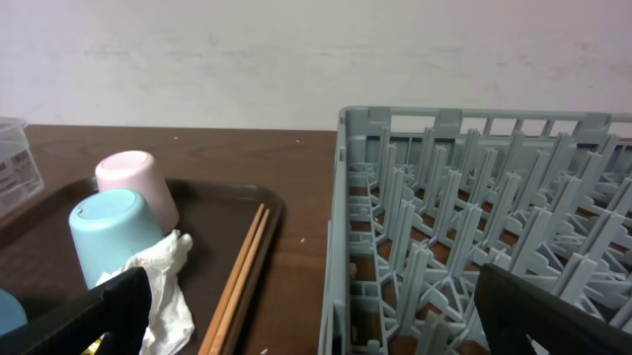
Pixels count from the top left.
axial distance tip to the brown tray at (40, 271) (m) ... 0.169
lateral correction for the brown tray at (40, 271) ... left
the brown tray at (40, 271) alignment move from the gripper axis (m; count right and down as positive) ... (-0.267, 0.142)
